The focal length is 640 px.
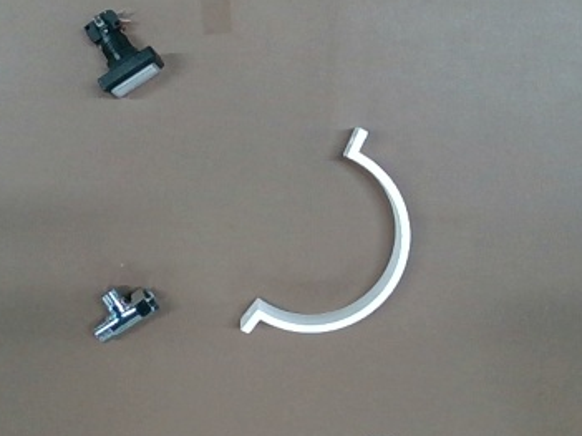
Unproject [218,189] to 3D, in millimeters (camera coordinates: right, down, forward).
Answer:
(-62, -24, 537)

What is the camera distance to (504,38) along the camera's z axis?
1.755 ft

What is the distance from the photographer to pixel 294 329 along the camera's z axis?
1.772ft

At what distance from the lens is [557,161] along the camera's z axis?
1.820ft

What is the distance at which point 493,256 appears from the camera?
0.564 metres

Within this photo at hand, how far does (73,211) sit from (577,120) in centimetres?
42.4

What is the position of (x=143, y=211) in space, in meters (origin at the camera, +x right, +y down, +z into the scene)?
(-0.126, -0.006, 0.535)

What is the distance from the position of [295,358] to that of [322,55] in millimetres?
259

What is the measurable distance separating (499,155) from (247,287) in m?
0.236

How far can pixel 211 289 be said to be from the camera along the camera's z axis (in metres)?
0.550

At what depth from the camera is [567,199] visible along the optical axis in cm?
56.1

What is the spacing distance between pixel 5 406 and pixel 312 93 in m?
0.387

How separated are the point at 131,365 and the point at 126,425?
0.057 metres

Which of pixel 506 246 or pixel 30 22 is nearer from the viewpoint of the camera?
pixel 30 22

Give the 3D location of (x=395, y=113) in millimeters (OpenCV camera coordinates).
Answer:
(84, -86, 538)

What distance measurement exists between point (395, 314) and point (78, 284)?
0.901ft

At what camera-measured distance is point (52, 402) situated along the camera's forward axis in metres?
0.557

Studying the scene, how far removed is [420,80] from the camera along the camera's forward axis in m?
0.535

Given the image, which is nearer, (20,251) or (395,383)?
(20,251)

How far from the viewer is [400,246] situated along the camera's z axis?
54.2cm
